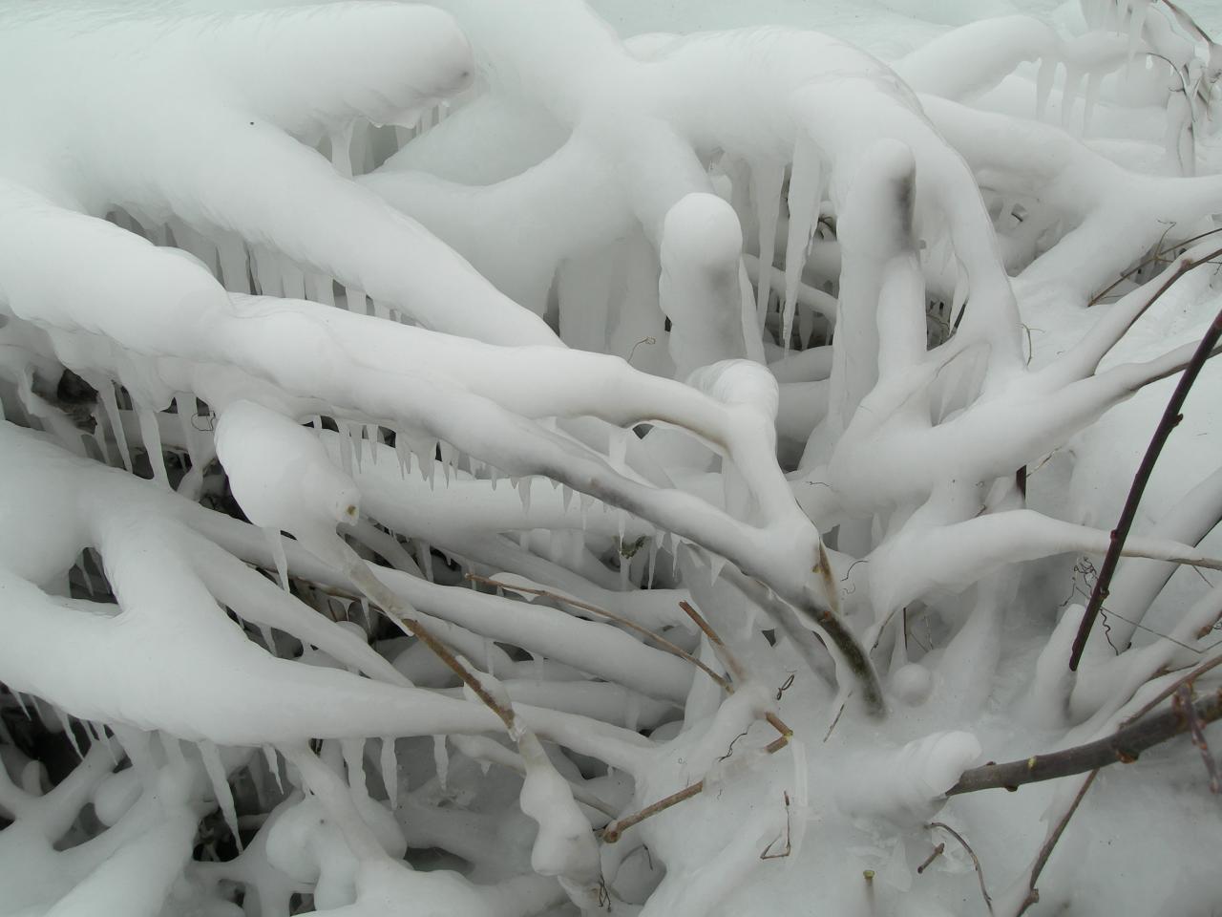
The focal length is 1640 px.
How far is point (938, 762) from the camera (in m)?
1.45
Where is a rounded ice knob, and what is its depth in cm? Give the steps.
Pixel: (283, 472)
Endpoints: (221, 415), (337, 522)
Size in the image = sqrt((337 - 221)^2 + (522 - 415)^2) = 158 px
Physical size: about 13.8 cm
Distance = focal length * physical size / size in the image = 1640 * 13.8 / 158 = 143.2 cm
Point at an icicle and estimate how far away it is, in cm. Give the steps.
Pixel: (801, 223)
Endpoints: (786, 350), (811, 139)
Size in the image = sqrt((811 - 786)^2 + (350 - 139)^2) = 212 px
Physical size: about 23.1 cm
Distance = focal length * physical size / size in the image = 1640 * 23.1 / 212 = 178.7 cm
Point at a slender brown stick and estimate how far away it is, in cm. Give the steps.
Pixel: (611, 618)
Endpoints: (467, 573), (733, 689)
Size in the image = sqrt((733 - 467)^2 + (689 - 573)^2) = 290 px
Physical size: about 29.2 cm
Distance = focal length * physical size / size in the image = 1640 * 29.2 / 290 = 165.1 cm
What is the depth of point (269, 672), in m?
1.61
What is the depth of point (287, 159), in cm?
168.8
